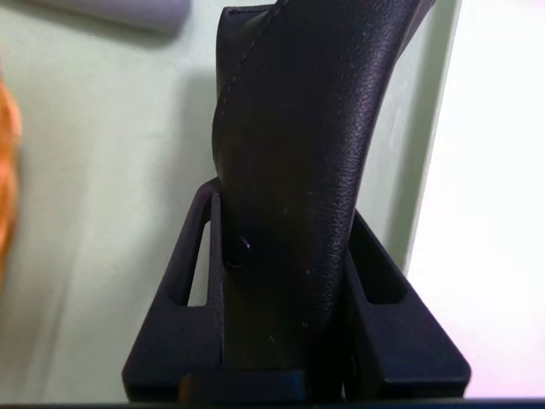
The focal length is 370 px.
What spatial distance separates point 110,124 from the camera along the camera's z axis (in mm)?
158

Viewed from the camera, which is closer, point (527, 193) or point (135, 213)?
point (135, 213)

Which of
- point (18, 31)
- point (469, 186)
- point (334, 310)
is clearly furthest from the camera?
point (469, 186)

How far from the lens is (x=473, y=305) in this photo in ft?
0.61

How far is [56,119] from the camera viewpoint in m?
0.15

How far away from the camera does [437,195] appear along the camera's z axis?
0.605ft

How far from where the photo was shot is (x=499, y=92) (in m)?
0.19

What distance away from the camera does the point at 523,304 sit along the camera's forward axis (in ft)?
0.63

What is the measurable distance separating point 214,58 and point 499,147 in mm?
145

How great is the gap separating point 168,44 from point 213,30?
0.02 meters

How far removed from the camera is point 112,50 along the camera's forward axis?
0.16 meters

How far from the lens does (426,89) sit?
7.04 inches

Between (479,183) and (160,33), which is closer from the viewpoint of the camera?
(160,33)

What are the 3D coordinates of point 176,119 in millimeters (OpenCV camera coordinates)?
(-43, -39, 162)

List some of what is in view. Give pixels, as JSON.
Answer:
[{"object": "pouch", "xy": [297, 142]}]

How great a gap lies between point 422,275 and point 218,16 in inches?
6.10

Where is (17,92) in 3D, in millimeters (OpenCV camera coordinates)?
(-113, -50, 151)
